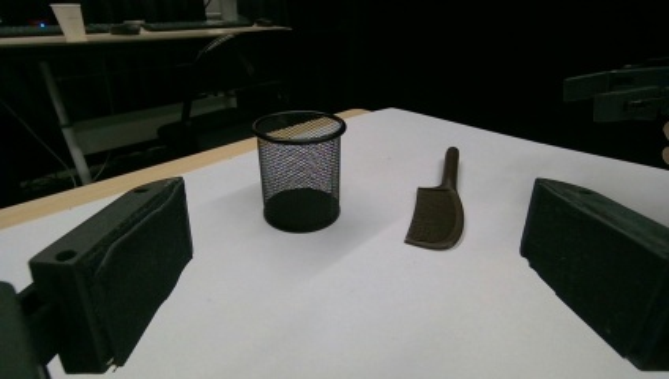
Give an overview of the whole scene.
A black container and a dark brown item with a handle stand out on a white surface, with dark gripper jaws at the left and right. Behind them, the room is dim, and another table with a pale cup on it is visible at the upper left.
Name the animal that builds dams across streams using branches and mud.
The beaver
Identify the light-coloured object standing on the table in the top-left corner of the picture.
It is a white cup, apparently a disposable one.
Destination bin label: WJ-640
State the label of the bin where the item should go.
The item should go in the bin labelled WJ-640.
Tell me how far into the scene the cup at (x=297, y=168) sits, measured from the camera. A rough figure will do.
about 309 mm
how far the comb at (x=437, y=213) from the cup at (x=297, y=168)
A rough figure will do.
about 160 mm
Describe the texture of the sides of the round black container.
Its sides are an open mesh that you can see through.
